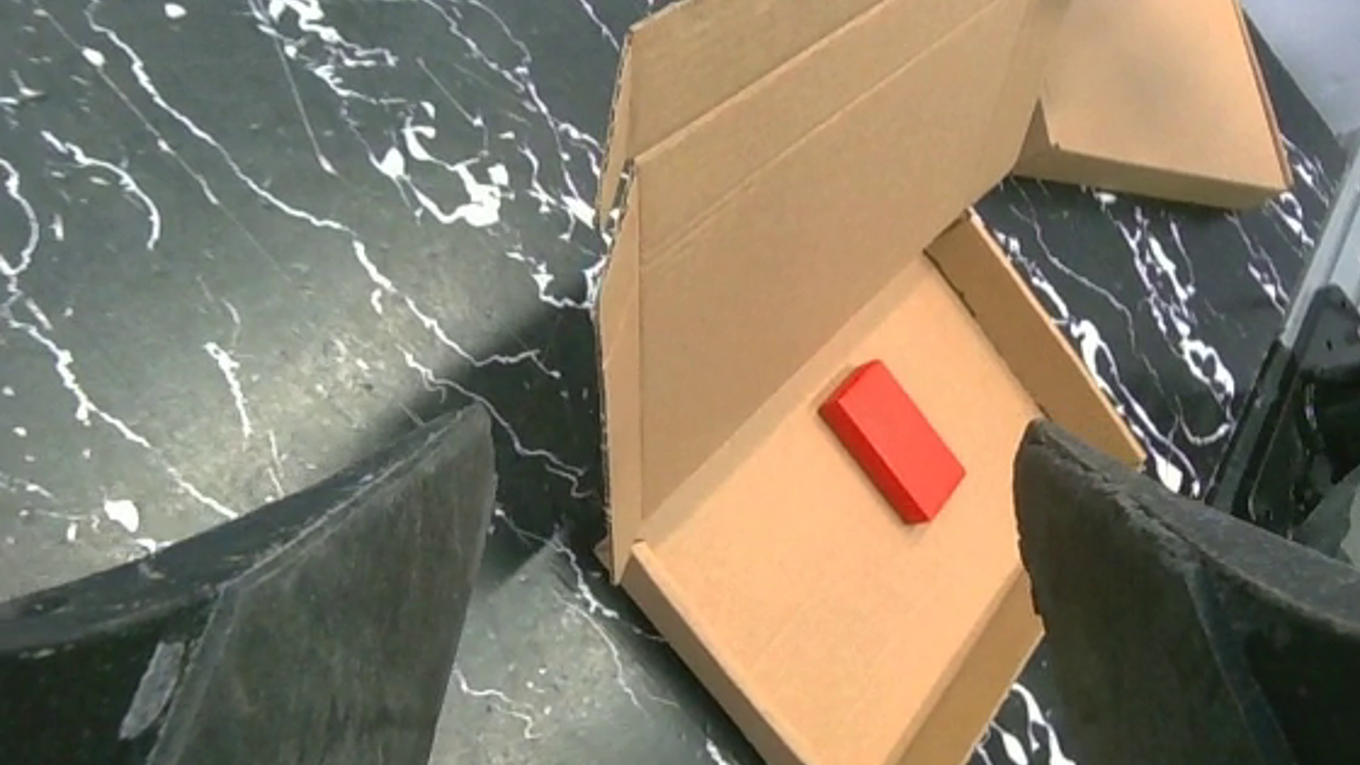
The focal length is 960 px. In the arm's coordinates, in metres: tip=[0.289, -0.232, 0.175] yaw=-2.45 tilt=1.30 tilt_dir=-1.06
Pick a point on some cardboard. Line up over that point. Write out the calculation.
Cardboard: pixel (1157, 110)
Where the gripper would land: (460, 560)
Error right in the image: about 0.317 m
Error up in the image: about 0.245 m
Image right, in the arm's axes = (cos(yaw), sin(yaw)) = (cos(-2.45), sin(-2.45)) = (-0.770, -0.638)
Image up, in the arm's axes = (-sin(yaw), cos(yaw)) = (0.638, -0.770)
Move = error right * image right + error up * image up = 0.317 * (-0.770, -0.638) + 0.245 * (0.638, -0.770) = (-0.088, -0.391) m
New position = tip + move = (0.289, -0.232) + (-0.088, -0.391) = (0.201, -0.623) m
Length of the move = sqrt((-0.088)^2 + (-0.391)^2) = 0.401 m
Already lined up (within 0.02 m)? 0.401 >= 0.02, so no
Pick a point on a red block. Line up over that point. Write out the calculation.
Red block: pixel (870, 414)
Where the gripper would land: (460, 560)
Error right in the image: about 0.138 m
Error up in the image: about 0.061 m
Image right, in the arm's axes = (cos(yaw), sin(yaw)) = (cos(-2.45), sin(-2.45)) = (-0.770, -0.638)
Image up, in the arm's axes = (-sin(yaw), cos(yaw)) = (0.638, -0.770)
Move = error right * image right + error up * image up = 0.138 * (-0.770, -0.638) + 0.061 * (0.638, -0.770) = (-0.067, -0.135) m
New position = tip + move = (0.289, -0.232) + (-0.067, -0.135) = (0.222, -0.367) m
Length of the move = sqrt((-0.067)^2 + (-0.135)^2) = 0.151 m
Already lined up (within 0.02 m)? 0.151 >= 0.02, so no
